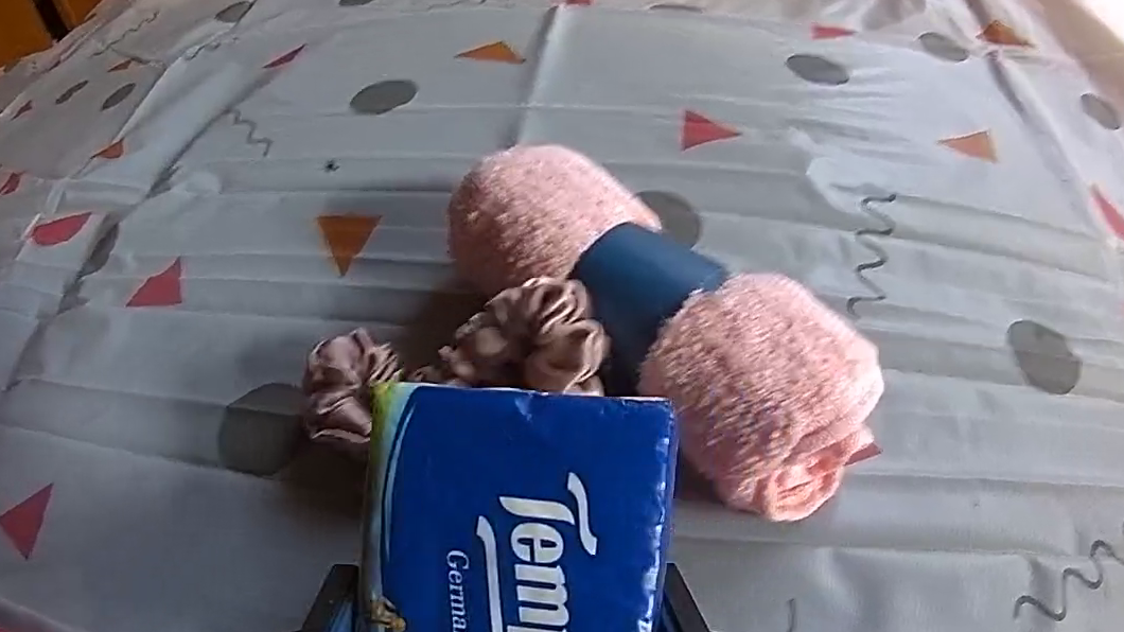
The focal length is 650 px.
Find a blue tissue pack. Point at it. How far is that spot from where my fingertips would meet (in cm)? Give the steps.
Where the fingertips would meet: at (506, 588), depth ~ 12.9 cm
Blue tissue pack: at (520, 516), depth ~ 10.1 cm
Forward = object depth - fingertip depth = 10.1 - 12.9 = -2.8 cm
Right of the fingertips ~ 0.2 cm
Down from the fingertips ~ -2.0 cm
Total distance = sqrt(forward**2 + right**2 + down**2) = sqrt((-2.8)**2 + 0.2**2 + (-2.0)**2) = 3.4 cm
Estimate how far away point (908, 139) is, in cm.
21.4
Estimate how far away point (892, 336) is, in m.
0.168
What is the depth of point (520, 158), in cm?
17.1
